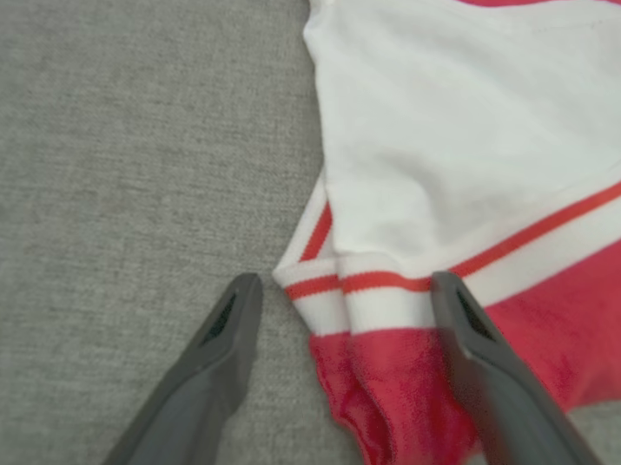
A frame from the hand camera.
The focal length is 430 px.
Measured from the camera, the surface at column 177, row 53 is 0.136 m away.
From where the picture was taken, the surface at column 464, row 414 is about 0.085 m away.
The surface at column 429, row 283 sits 0.101 m from the camera.
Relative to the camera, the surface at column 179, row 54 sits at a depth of 0.136 m.
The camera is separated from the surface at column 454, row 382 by 0.084 m.
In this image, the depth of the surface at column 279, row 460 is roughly 0.082 m.
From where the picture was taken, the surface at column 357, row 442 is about 0.083 m away.
